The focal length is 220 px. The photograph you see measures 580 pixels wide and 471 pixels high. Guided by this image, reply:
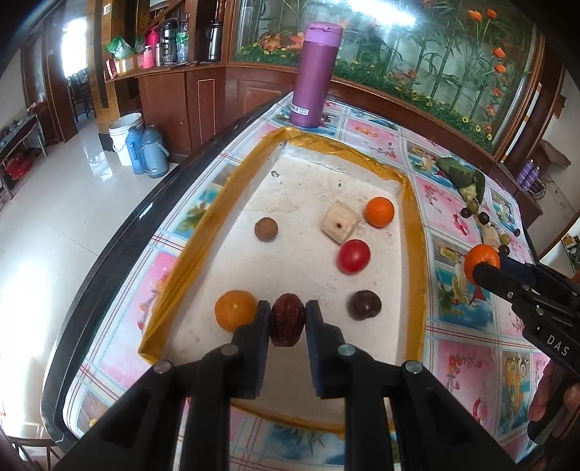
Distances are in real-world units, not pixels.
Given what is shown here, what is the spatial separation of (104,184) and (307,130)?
1.70 m

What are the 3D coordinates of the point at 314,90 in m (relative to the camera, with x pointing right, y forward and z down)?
(0.049, 0.320, -0.284)

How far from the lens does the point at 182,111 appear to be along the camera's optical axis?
1071mm

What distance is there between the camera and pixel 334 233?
0.21 meters

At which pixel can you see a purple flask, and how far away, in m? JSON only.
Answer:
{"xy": [314, 76], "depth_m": 0.298}

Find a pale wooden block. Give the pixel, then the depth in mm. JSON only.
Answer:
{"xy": [340, 222], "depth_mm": 201}

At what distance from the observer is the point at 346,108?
454mm

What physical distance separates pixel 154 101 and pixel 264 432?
1646 millimetres

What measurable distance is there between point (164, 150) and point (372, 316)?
5.074 ft

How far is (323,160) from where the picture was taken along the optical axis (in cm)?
28.1

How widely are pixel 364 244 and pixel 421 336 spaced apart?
96 millimetres

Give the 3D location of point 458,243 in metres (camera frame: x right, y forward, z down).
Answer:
(0.257, 0.262, -0.010)

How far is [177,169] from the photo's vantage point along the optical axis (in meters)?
0.26

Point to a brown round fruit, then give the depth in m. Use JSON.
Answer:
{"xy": [265, 229], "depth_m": 0.197}

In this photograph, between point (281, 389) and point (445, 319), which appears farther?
point (445, 319)

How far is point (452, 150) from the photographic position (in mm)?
960

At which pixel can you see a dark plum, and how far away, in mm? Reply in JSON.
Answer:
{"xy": [363, 305], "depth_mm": 166}

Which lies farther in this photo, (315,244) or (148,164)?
(148,164)

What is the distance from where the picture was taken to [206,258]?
176mm

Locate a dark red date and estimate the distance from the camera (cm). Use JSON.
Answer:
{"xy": [287, 324], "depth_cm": 10.9}

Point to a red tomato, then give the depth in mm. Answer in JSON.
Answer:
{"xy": [353, 256], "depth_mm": 187}

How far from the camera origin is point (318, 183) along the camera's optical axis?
0.27m

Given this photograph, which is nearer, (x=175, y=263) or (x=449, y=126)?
(x=175, y=263)
